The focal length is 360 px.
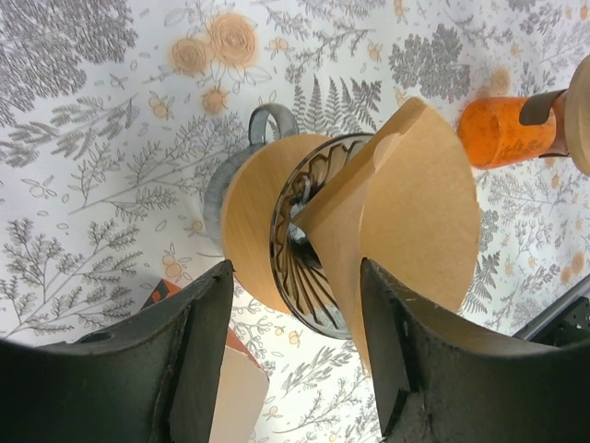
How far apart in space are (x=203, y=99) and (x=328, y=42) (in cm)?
14.1

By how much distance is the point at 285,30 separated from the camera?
0.331 meters

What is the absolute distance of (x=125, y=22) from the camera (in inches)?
10.70

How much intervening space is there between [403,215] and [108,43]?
0.834ft

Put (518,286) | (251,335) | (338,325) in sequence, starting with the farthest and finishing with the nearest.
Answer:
(518,286), (251,335), (338,325)

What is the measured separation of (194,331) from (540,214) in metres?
0.604

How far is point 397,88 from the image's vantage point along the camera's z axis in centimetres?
39.8

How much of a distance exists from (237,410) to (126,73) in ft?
0.826

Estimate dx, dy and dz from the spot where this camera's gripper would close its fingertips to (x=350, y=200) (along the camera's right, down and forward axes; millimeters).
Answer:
(23, -29, 4)

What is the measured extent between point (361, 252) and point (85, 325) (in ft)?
0.788

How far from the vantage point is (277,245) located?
17.2 centimetres

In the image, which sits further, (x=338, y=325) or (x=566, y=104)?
(x=566, y=104)

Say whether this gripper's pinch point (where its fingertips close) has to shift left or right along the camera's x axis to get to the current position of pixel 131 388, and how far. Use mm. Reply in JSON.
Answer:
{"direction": "left", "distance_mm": 26}

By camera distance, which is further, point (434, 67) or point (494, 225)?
point (494, 225)

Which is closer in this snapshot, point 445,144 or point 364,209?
point 364,209

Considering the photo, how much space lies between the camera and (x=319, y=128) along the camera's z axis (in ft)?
1.172

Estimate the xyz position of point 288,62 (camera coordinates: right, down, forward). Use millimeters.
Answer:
(-12, -149, 336)

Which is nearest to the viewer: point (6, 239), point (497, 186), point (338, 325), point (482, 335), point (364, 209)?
point (482, 335)

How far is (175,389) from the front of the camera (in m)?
0.080

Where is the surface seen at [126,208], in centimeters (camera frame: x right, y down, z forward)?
(-13.7, -1.1, 28.4)

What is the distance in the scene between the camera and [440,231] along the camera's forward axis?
0.172 metres

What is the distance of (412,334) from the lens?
0.081 meters

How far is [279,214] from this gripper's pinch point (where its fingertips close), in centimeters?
3.1

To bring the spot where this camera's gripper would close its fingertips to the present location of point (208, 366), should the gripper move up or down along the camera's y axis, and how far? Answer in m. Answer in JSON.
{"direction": "down", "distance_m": 0.024}

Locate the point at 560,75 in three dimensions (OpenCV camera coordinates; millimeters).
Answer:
(393, -223, 541)

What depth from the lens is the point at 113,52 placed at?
27.0cm
